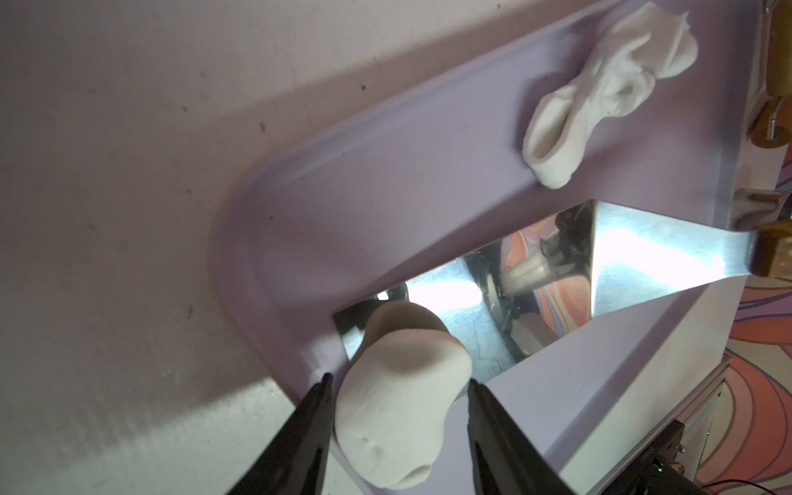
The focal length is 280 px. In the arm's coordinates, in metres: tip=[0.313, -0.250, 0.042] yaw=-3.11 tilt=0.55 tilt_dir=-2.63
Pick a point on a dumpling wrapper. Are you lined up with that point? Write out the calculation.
Dumpling wrapper: at (398, 411)
Where the gripper would land: (397, 400)
Error right in the image ~ -0.002 m
Error up in the image ~ 0.001 m
Image right, in the arm's axes = (cos(yaw), sin(yaw)) = (cos(-3.11), sin(-3.11)) = (-1.000, -0.032)
Image up, in the arm's axes = (-sin(yaw), cos(yaw)) = (0.032, -1.000)
Move = error right * image right + error up * image up = -0.002 * (-1.000, -0.032) + 0.001 * (0.032, -1.000) = (0.002, -0.001) m
Goal = tip + move = (0.313, -0.250) + (0.002, -0.001) = (0.315, -0.251) m
Distance to move = sqrt(0.002**2 + (-0.001)**2) = 0.002 m
Lined up (within 0.02 m)? 0.002 < 0.02, so yes
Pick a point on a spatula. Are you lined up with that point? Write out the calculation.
Spatula: at (557, 279)
Where the gripper would land: (397, 400)
Error right in the image ~ 0.092 m
Error up in the image ~ 0.023 m
Image right, in the arm's axes = (cos(yaw), sin(yaw)) = (cos(-3.11), sin(-3.11)) = (-1.000, -0.032)
Image up, in the arm's axes = (-sin(yaw), cos(yaw)) = (0.032, -1.000)
Move = error right * image right + error up * image up = 0.092 * (-1.000, -0.032) + 0.023 * (0.032, -1.000) = (-0.091, -0.026) m
Goal = tip + move = (0.313, -0.250) + (-0.091, -0.026) = (0.222, -0.276) m
Distance to move = sqrt((-0.091)**2 + (-0.026)**2) = 0.095 m
Lined up (within 0.02 m)? 0.095 >= 0.02, so no
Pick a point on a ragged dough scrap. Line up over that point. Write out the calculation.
Ragged dough scrap: at (612, 98)
Where the gripper would land: (397, 400)
Error right in the image ~ 0.113 m
Error up in the image ~ 0.102 m
Image right, in the arm's axes = (cos(yaw), sin(yaw)) = (cos(-3.11), sin(-3.11)) = (-1.000, -0.032)
Image up, in the arm's axes = (-sin(yaw), cos(yaw)) = (0.032, -1.000)
Move = error right * image right + error up * image up = 0.113 * (-1.000, -0.032) + 0.102 * (0.032, -1.000) = (-0.110, -0.106) m
Goal = tip + move = (0.313, -0.250) + (-0.110, -0.106) = (0.203, -0.356) m
Distance to move = sqrt((-0.110)**2 + (-0.106)**2) = 0.153 m
Lined up before moving (within 0.02 m)? 0.153 >= 0.02, so no
